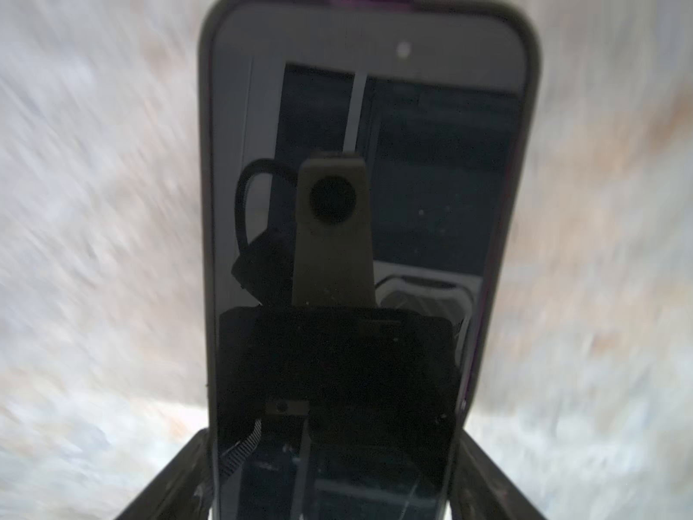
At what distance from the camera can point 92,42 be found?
2.86 inches

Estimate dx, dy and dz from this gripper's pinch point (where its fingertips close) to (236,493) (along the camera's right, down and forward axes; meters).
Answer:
(-0.026, 0.011, -0.006)

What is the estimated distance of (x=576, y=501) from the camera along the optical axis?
4.93 inches

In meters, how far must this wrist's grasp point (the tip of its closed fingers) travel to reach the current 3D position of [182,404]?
0.054

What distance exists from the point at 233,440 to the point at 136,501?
26 millimetres

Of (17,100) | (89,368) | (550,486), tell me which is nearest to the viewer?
(17,100)

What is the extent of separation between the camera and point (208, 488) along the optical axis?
79 mm

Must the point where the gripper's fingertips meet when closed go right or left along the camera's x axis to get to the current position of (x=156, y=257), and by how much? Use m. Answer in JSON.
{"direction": "left", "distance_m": 0.051}

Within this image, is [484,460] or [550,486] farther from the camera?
[550,486]

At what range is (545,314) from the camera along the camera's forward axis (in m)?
0.101

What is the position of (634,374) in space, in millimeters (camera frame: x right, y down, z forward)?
(101, 38, 110)

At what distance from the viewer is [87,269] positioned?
86mm

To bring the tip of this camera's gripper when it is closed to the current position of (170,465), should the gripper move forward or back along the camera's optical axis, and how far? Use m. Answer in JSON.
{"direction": "back", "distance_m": 0.021}

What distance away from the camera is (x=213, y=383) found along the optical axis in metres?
0.077

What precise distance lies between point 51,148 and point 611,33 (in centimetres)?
14.9

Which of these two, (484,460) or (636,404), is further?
(636,404)

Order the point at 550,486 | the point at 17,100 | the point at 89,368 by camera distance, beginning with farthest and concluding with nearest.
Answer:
the point at 550,486 > the point at 89,368 > the point at 17,100

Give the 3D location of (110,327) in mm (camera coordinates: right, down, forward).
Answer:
(-81, 22, 92)

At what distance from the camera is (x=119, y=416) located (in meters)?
0.101

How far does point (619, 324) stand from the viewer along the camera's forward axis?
104mm

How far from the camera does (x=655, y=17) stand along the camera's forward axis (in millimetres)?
82

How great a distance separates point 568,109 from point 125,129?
0.393ft

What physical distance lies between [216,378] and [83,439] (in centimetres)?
8.0

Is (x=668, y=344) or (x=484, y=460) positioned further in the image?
(x=668, y=344)

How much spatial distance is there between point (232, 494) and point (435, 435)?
0.064 m

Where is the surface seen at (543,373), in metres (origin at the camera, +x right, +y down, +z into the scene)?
(0.069, 0.038, 0.107)

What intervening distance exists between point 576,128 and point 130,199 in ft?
0.417
